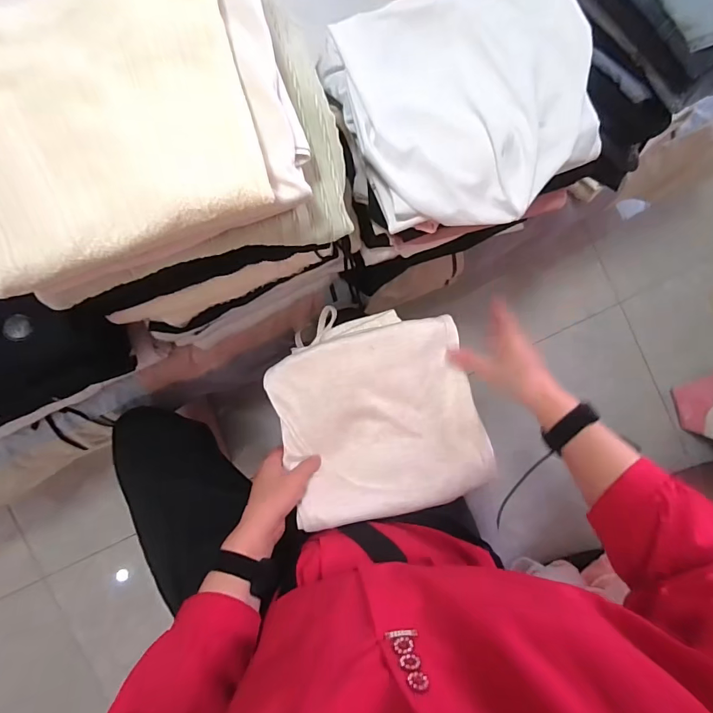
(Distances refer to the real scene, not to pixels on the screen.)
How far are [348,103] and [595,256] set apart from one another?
90.1 cm

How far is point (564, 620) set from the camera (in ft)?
0.764

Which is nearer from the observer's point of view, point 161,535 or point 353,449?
point 353,449

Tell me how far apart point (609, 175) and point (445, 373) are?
1.294 feet

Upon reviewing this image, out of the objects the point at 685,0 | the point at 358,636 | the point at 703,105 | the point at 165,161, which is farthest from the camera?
the point at 703,105

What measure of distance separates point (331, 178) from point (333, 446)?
12.32 inches

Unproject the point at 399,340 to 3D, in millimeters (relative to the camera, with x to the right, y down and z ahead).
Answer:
(56, -18, 519)

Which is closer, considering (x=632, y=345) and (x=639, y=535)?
(x=639, y=535)

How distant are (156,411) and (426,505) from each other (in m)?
0.465

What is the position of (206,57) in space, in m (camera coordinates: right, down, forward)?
(-0.107, -0.217, 0.324)

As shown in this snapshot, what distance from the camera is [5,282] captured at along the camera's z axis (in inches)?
12.76

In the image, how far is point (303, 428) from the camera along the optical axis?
54.3 centimetres

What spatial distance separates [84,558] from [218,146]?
1185 millimetres

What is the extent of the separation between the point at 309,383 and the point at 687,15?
54.3 centimetres

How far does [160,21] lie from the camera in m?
0.324

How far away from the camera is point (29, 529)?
1.068 meters

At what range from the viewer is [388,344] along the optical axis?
517 mm

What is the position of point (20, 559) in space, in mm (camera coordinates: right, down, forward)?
(-869, 535, 1156)

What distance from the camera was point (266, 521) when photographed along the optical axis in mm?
457

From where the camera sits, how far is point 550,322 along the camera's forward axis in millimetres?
1097

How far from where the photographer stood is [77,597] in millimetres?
1077

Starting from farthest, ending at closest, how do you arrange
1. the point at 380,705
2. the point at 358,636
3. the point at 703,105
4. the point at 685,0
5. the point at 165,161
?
the point at 703,105 > the point at 685,0 > the point at 165,161 > the point at 358,636 > the point at 380,705

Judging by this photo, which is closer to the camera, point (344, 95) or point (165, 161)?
point (165, 161)
